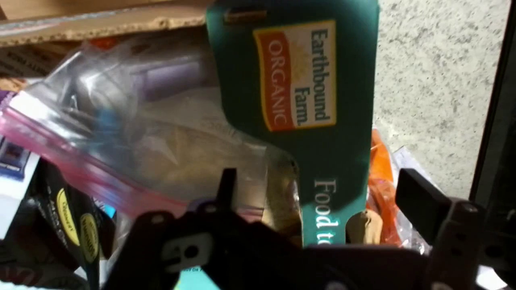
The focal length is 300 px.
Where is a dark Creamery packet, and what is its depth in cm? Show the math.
Location: (83, 226)
Edge pixels: (56, 233), (97, 207)
Apparent size = sqrt((97 - 56)^2 + (233 - 207)^2) = 49 px
True size ≈ 6.9 cm
Distance from the camera = focal length * true size / apparent size = 300 * 6.9 / 49 = 42.2 cm
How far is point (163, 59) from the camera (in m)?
0.233
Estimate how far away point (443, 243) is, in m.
0.088
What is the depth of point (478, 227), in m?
0.097
